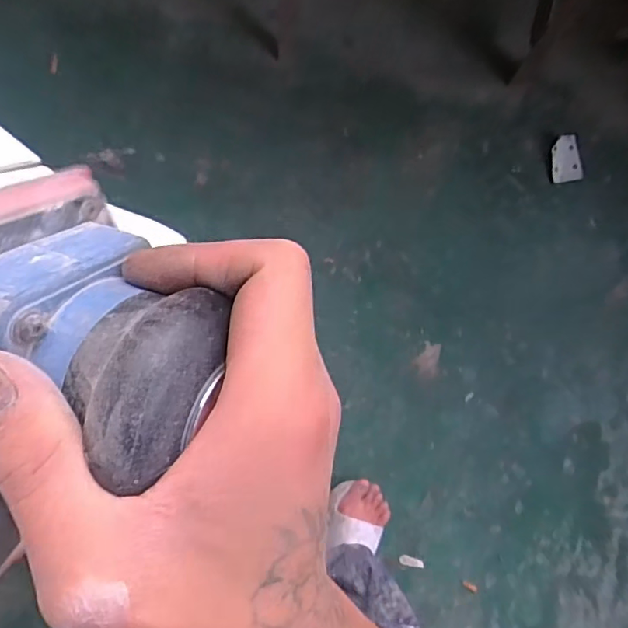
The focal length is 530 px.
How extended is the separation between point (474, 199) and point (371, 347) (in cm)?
37.9

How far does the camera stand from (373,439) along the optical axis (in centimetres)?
108.7

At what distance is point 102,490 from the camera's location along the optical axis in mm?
130

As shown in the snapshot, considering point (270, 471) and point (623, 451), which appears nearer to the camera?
point (270, 471)

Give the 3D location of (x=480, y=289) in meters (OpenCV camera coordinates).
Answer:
(0.349, -0.051, 1.120)

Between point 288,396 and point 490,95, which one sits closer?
point 288,396

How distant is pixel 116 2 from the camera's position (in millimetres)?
1021

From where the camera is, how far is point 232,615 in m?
0.14

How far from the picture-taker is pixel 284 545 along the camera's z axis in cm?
14.1

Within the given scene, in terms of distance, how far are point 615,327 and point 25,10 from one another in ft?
4.36

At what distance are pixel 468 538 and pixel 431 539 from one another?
0.246ft

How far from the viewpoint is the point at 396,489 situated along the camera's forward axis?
3.560 feet

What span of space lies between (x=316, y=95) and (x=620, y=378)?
0.88 meters

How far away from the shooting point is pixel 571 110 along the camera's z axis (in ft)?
3.72

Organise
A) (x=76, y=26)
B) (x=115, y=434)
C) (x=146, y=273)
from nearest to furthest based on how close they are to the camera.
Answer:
1. (x=115, y=434)
2. (x=146, y=273)
3. (x=76, y=26)

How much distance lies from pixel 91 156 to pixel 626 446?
1.21 m

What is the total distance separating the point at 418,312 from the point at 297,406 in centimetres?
97.7

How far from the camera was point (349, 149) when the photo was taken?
1.08m

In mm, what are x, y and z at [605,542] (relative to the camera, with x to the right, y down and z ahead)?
(596, 467, 1094)

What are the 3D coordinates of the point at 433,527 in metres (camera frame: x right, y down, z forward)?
(0.244, 0.436, 1.093)

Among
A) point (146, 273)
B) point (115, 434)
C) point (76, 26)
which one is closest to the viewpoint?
point (115, 434)

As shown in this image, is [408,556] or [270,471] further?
[408,556]

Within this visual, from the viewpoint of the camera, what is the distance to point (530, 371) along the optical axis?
1.11 m
